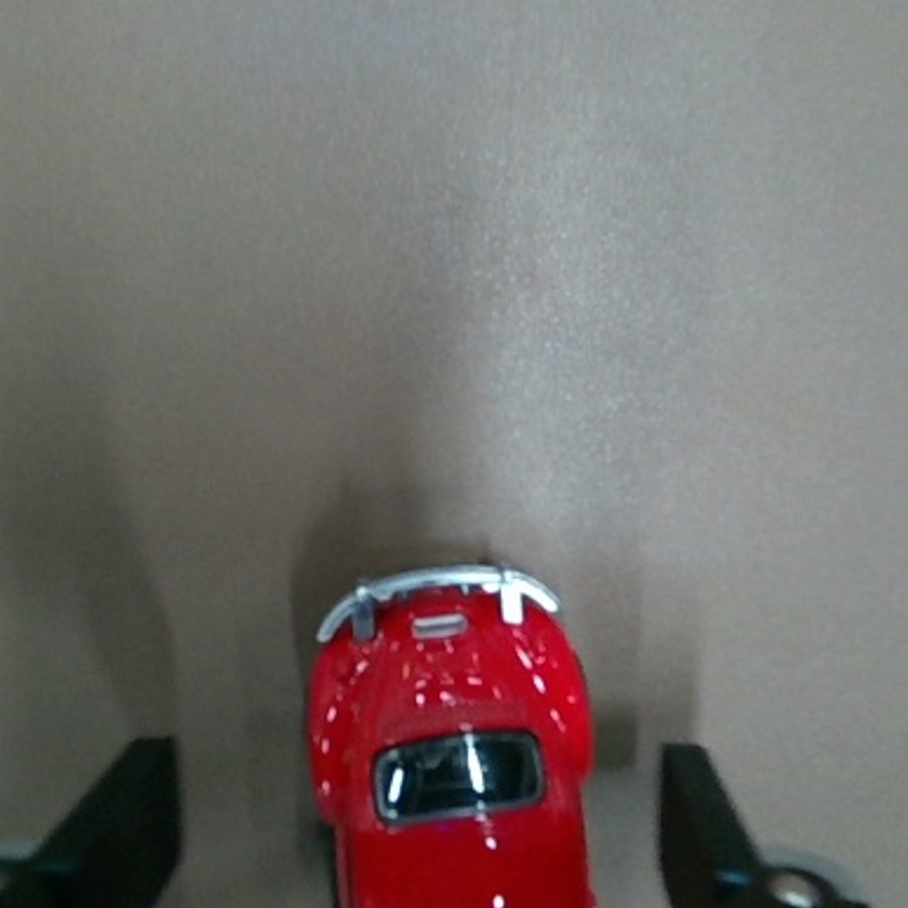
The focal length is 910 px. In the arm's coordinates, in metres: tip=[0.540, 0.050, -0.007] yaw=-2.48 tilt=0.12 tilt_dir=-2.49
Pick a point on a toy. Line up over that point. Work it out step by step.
Toy: pixel (448, 735)
Where the gripper would land: (428, 774)
Error right in the picture: about 0.001 m
Error up in the picture: about 0.022 m
Picture right, in the arm's axes = (cos(yaw), sin(yaw)) = (cos(-2.48), sin(-2.48)) = (-0.789, -0.614)
Picture up, in the arm's axes = (-sin(yaw), cos(yaw)) = (0.614, -0.789)
Move = error right * picture right + error up * picture up = 0.001 * (-0.789, -0.614) + 0.022 * (0.614, -0.789) = (0.013, -0.018) m
Goal = tip + move = (0.540, 0.050) + (0.013, -0.018) = (0.553, 0.032) m
Length of the move = sqrt(0.013^2 + (-0.018)^2) = 0.022 m
Lined up already (within 0.02 m)? 0.022 >= 0.02, so no
